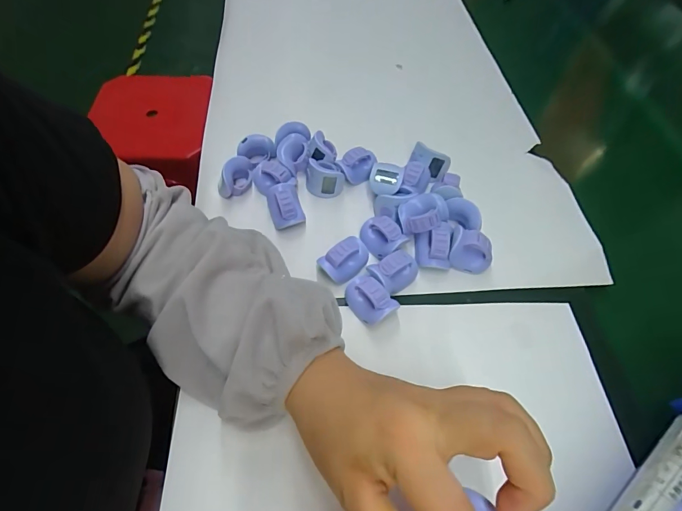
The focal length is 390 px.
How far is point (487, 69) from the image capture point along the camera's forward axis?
84.8 centimetres

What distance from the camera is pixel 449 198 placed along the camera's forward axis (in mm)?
357

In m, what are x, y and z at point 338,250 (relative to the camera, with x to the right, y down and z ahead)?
(-0.003, -0.004, 0.319)

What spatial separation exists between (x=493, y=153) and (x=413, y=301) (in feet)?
2.759

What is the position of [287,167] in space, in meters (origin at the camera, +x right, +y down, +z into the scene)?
(-0.053, -0.085, 0.371)

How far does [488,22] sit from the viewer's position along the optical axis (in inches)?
38.63

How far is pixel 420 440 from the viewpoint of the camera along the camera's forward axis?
0.585ft

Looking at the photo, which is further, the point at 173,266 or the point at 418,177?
the point at 418,177

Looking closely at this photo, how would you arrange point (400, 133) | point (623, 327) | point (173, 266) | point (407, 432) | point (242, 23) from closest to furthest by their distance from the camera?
point (407, 432)
point (173, 266)
point (623, 327)
point (242, 23)
point (400, 133)

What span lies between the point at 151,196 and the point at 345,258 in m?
0.157

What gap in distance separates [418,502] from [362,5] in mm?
757

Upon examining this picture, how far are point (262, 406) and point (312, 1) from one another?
67.4cm

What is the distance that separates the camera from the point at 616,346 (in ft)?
1.089

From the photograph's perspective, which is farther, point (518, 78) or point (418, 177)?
point (518, 78)

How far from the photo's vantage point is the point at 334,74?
89.0 cm

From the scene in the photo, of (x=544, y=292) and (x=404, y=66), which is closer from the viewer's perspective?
(x=544, y=292)

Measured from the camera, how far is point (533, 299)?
0.337 metres

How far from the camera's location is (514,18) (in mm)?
980

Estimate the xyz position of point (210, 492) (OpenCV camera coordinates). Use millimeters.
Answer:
(-89, 160, 255)

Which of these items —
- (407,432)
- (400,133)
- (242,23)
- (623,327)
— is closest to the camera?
(407,432)

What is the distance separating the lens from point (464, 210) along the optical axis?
0.358m

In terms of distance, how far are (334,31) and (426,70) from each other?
9.59 inches

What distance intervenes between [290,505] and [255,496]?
24mm
